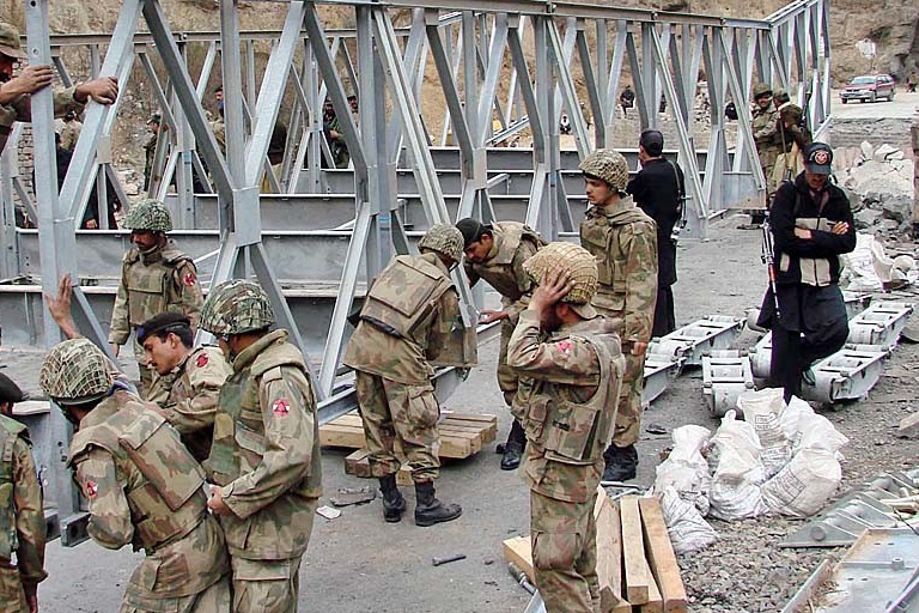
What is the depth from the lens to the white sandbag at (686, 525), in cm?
571.5
